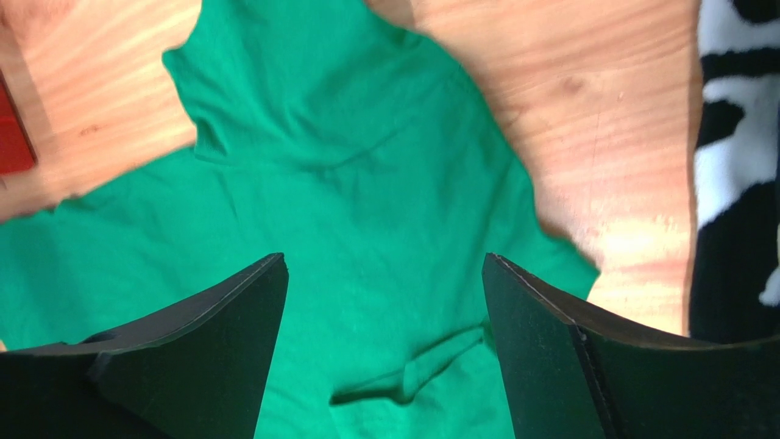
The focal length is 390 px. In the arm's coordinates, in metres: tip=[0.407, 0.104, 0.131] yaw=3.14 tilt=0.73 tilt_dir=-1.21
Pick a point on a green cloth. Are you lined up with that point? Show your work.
Green cloth: pixel (350, 169)
Going straight down, the gripper lands at: (438, 211)
Error right in the picture ≈ -0.060 m
Error up in the picture ≈ 0.026 m
Picture right, in the arm's axes = (cos(yaw), sin(yaw)) = (cos(3.14), sin(3.14)) = (-1.000, 0.002)
Picture up, in the arm's axes = (-sin(yaw), cos(yaw)) = (-0.002, -1.000)
Move = error right · picture right + error up · picture up = -0.060 · (-1.000, 0.002) + 0.026 · (-0.002, -1.000) = (0.060, -0.026) m
New position = tip + move = (0.407, 0.104) + (0.060, -0.026) = (0.467, 0.078) m
Distance to move = √(0.060² + (-0.026)²) = 0.065 m
Lined up (within 0.02 m)? 0.065 ≥ 0.02, so no
